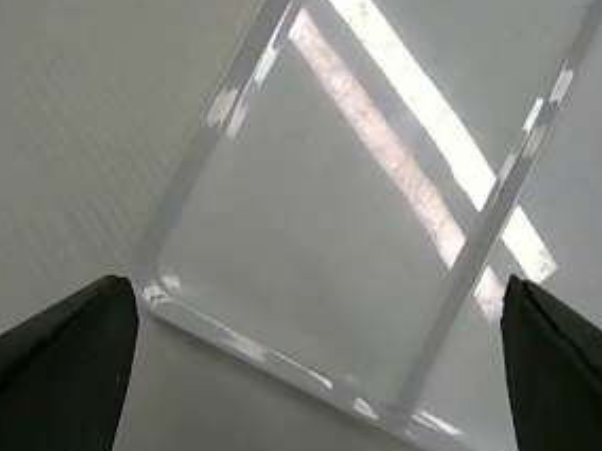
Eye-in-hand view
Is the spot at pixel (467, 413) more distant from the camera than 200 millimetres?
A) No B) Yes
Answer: B
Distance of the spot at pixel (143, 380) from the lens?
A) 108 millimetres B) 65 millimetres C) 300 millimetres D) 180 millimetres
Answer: C
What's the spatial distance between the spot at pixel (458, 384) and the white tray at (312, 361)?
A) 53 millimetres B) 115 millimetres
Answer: A
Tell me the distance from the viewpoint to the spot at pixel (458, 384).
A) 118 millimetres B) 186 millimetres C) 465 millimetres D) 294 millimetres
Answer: D
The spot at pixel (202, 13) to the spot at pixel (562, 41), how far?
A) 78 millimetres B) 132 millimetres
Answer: B
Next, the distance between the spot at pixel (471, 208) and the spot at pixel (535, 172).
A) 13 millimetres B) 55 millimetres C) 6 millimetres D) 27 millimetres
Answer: D
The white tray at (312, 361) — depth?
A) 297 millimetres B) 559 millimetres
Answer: A
